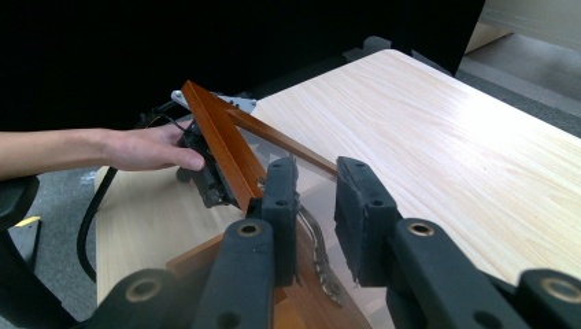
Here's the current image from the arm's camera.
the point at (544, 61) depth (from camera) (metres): 1.61
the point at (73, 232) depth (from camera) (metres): 1.30
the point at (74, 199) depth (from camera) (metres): 1.44
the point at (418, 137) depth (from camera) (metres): 0.42
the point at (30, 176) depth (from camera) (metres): 0.35
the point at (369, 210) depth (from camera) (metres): 0.08
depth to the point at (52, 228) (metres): 1.33
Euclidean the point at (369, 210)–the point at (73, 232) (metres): 1.59
